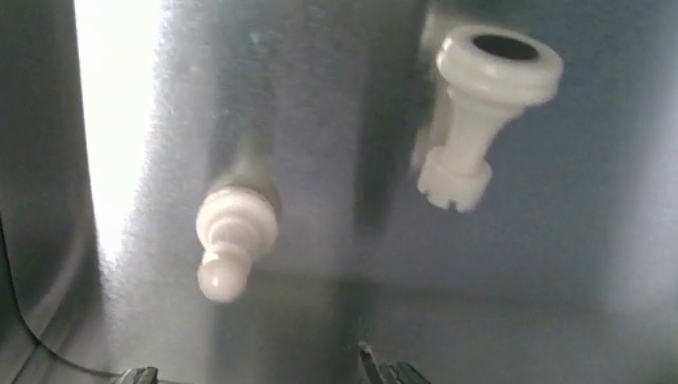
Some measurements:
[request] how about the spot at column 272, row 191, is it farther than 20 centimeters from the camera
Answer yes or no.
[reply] No
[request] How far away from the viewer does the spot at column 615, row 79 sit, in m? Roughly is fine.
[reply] 0.10 meters
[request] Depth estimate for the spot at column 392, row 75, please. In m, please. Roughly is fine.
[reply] 0.10 meters
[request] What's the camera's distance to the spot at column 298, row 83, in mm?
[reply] 100 millimeters
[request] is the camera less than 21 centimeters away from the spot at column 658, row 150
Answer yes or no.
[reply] Yes
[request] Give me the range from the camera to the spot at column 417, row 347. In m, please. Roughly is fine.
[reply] 0.13 meters
